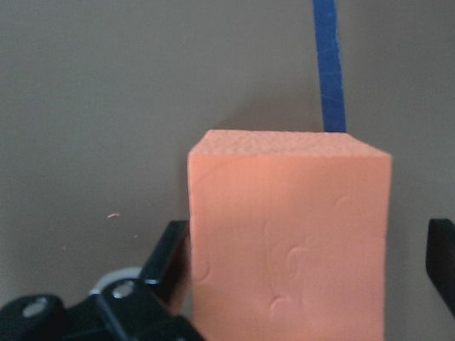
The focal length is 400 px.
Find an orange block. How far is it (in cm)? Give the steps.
Location: (288, 206)
Endpoints: (192, 235), (385, 235)
Size in pixels = 385 - 192 = 193 px
True size ≈ 5.6 cm
Depth = focal length × true size / size in pixels = 400 × 5.6 / 193 = 11.6 cm
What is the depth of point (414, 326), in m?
0.191
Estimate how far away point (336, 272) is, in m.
0.118
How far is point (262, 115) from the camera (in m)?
0.173
